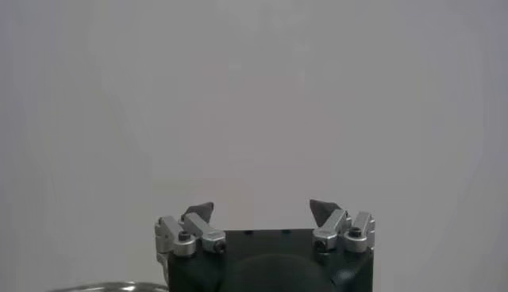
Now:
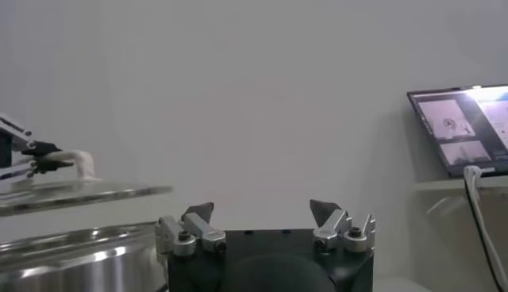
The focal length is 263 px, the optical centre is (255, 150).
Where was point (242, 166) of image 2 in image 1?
hidden
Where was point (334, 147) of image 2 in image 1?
[461, 206]
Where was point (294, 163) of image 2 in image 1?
[394, 222]
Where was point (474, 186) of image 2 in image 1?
out of view
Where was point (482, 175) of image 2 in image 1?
out of view
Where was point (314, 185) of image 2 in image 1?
[424, 258]
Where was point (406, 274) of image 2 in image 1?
out of view
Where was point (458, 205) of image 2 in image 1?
out of view
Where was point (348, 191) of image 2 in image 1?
[482, 278]
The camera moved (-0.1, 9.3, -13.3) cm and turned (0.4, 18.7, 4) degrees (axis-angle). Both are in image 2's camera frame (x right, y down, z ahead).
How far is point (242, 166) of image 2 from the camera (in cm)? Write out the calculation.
Same point in image 1: hidden, so can't triangulate
Depth by eye: about 65.4 cm
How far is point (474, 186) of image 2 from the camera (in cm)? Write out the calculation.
Same point in image 1: out of view, so can't triangulate
Depth by eye: about 49.4 cm
